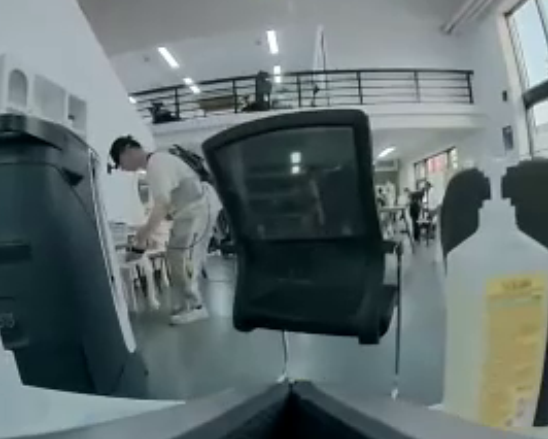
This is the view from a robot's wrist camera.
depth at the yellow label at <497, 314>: 23.4 centimeters.
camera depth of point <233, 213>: 92.2 centimeters.
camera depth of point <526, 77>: 436.6 centimeters.
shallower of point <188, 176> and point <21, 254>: Point <21, 254>.
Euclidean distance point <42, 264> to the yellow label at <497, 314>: 88.7 centimeters.
